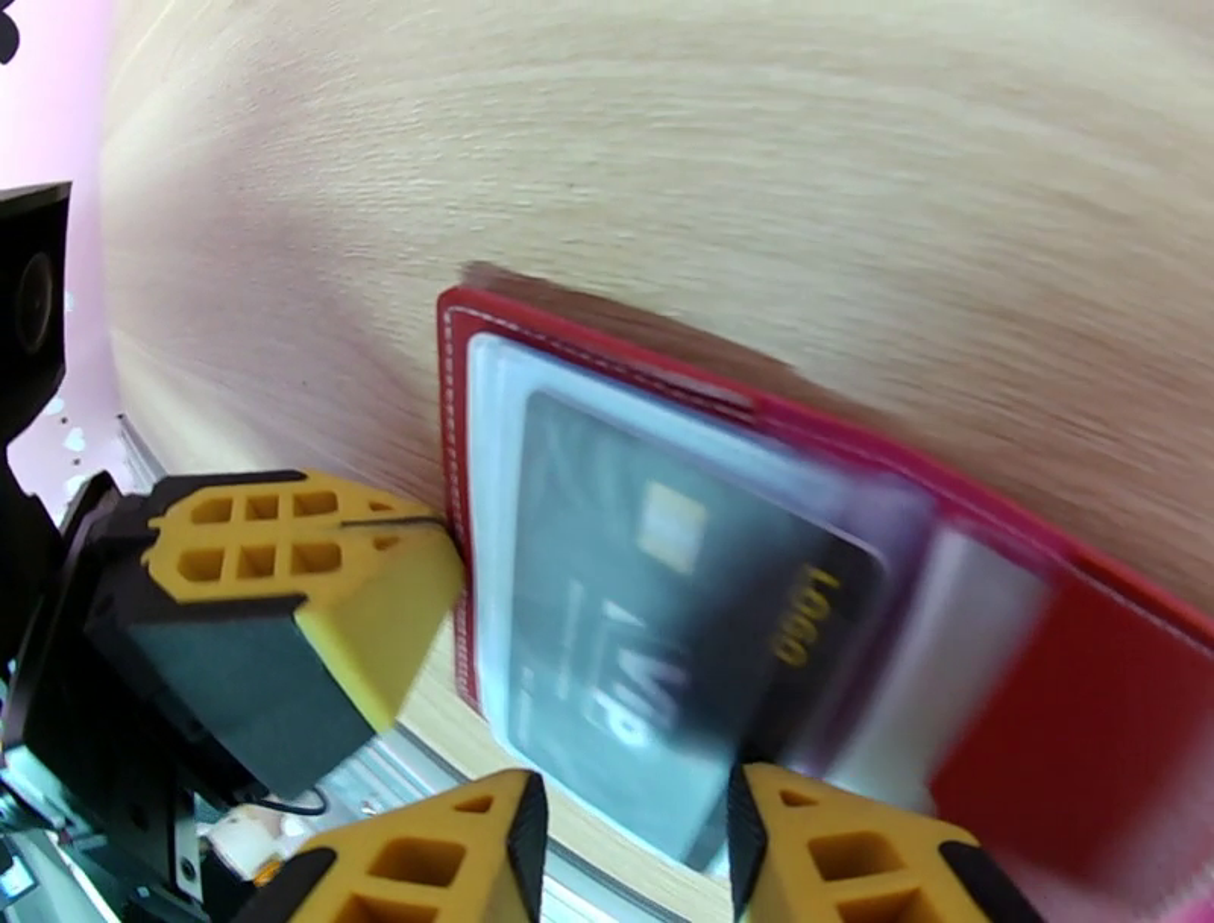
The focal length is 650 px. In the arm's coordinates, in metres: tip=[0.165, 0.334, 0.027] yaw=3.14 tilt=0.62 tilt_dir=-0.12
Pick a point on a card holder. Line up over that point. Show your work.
Card holder: at (1122, 683)
Going straight down, the gripper lands at: (690, 745)
Offset right in the picture ≈ 0.061 m
Offset up in the picture ≈ 0.033 m
Picture right, in the arm's axes = (cos(yaw), sin(yaw)) = (cos(3.14), sin(3.14)) = (-1.000, 0.002)
Picture up, in the arm's axes = (-sin(yaw), cos(yaw)) = (-0.002, -1.000)
Move = offset right × picture right + offset up × picture up = 0.061 × (-1.000, 0.002) + 0.033 × (-0.002, -1.000) = (-0.061, -0.033) m
Target = tip + move = (0.165, 0.334) + (-0.061, -0.033) = (0.104, 0.301) m
Length of the move = √((-0.061)² + (-0.033)²) = 0.069 m
Lined up before the move (within 0.02 m)? 0.069 ≥ 0.02, so no
